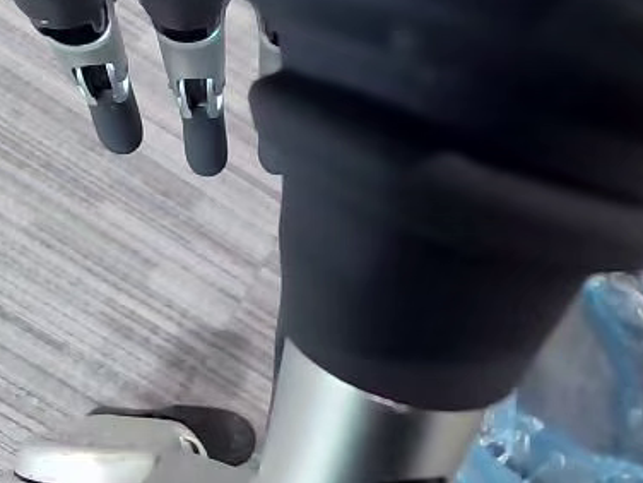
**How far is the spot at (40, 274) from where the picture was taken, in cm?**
The camera is separated from the spot at (40, 274) by 55.5 cm.

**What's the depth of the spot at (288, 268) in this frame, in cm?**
The distance from the camera to the spot at (288, 268) is 6.0 cm.

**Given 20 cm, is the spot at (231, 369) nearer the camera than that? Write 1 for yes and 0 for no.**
0

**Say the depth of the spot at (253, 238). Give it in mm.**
From where the picture was taken, the spot at (253, 238) is about 633 mm away.

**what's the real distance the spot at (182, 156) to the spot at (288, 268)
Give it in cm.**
From the spot at (182, 156) to the spot at (288, 268) it is 60.5 cm.

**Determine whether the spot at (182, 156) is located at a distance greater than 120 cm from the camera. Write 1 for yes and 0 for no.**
0

